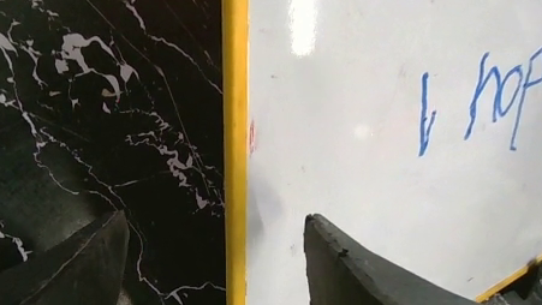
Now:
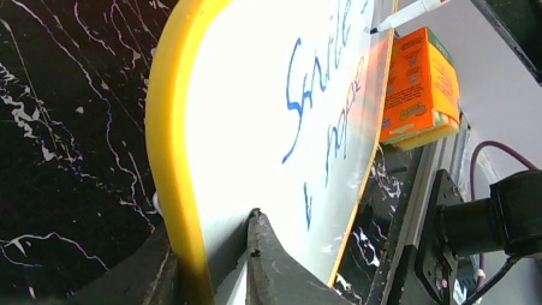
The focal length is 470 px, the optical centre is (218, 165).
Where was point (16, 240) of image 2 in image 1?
[174, 292]
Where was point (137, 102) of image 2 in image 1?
hidden
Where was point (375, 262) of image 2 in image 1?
out of view
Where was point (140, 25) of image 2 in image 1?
hidden
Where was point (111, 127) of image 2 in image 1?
hidden
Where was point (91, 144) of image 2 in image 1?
hidden
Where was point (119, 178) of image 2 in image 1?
hidden
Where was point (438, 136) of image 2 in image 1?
out of view
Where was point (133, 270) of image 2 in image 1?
on the gripper
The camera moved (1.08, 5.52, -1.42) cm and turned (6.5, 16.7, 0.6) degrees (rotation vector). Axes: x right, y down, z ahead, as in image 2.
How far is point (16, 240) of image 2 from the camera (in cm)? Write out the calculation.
In image 1: (174, 292)
Lens distortion: small
Without the rotation = (174, 292) rotated by (-6.5, -16.7, -0.6) degrees = (24, 365)
Disparity in y = 365 - 240 = 125 px
Pixels from centre = 365 - 165 = 200 px
Depth = (focal length × move down - pixels from centre × move ahead) / disparity = (470 × 5.52 - 200 × (-1.42)) / 125 = (2594.4 - (-284)) / 125 = 2878.4 / 125 = 23.0 cm
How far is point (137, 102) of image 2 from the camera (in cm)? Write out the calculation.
In image 1: hidden, so can't triangulate
Depth by eye ≈ 31.1 cm
